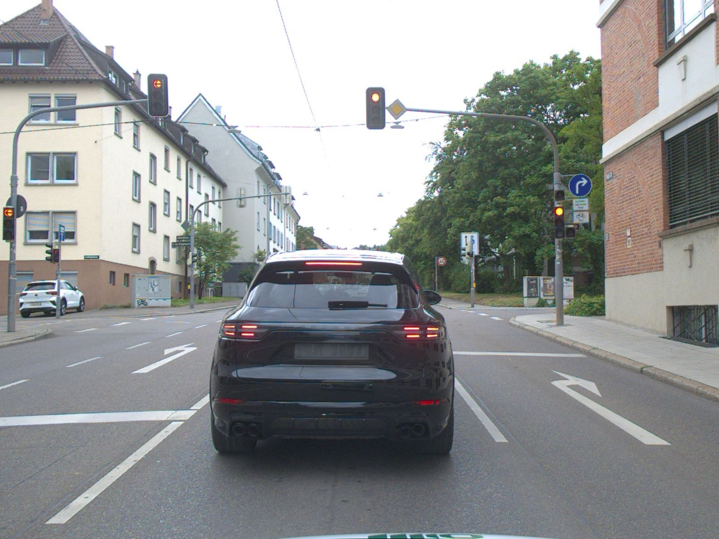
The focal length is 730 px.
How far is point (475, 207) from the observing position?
4635 cm

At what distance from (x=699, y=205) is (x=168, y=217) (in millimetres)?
40552

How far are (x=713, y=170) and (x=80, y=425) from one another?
12243mm

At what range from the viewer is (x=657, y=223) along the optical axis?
16.3 metres

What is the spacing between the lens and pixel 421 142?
183 feet

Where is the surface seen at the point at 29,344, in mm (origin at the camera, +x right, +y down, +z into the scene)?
(-7821, 1700, 17554)

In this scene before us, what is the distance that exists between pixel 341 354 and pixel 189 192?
52.2 m

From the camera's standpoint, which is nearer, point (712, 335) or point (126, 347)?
point (712, 335)

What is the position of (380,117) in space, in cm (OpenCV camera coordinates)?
(56, -384, 1924)

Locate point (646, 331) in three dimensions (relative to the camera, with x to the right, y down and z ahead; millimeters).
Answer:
(6591, 1360, 16415)

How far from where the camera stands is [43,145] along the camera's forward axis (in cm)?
3766

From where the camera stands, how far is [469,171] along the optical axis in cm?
4414

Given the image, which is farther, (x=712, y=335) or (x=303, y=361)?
(x=712, y=335)

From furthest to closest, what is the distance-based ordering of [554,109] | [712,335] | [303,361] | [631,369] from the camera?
[554,109] > [712,335] > [631,369] > [303,361]

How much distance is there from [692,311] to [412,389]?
38.3ft

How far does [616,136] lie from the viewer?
1886cm

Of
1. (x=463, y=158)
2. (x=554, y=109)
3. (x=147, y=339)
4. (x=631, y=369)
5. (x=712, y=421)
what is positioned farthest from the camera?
(x=463, y=158)

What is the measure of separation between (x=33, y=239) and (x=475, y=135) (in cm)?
2469

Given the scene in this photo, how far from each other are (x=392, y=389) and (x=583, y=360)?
8.56 m

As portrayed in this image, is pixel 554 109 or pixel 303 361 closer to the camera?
pixel 303 361

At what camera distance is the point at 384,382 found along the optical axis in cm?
530

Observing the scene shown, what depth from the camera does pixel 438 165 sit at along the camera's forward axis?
53741mm

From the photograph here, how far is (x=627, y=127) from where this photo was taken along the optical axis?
18.1 metres
